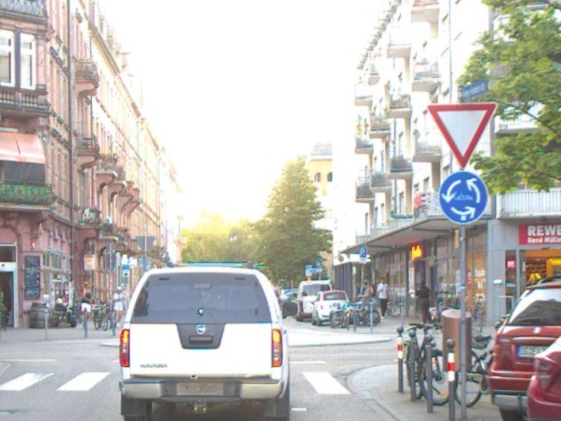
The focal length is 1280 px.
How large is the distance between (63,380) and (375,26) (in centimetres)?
5187

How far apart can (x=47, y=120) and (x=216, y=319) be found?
124ft

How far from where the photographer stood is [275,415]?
539 inches

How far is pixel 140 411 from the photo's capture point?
1382 cm

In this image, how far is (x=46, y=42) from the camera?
5297 cm

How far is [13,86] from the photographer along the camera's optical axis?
48998 mm

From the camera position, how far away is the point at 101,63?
7718 centimetres

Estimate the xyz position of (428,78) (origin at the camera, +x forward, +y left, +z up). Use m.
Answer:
(53.39, -6.10, 5.18)

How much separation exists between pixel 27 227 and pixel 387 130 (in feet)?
76.4

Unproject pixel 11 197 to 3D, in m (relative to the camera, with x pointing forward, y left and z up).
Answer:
(48.41, 10.16, 0.46)

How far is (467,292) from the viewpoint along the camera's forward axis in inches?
2013

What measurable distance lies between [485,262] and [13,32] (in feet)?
64.4

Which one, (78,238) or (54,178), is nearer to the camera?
(54,178)

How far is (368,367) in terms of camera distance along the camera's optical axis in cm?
2385

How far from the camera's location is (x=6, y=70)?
54.5 m

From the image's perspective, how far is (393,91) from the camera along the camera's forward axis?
5925cm

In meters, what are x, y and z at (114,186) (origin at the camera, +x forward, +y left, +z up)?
(79.84, 10.37, 1.40)

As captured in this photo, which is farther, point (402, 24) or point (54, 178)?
point (402, 24)

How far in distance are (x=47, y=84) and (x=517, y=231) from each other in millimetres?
20870

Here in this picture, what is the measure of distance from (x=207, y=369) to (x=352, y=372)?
10121mm
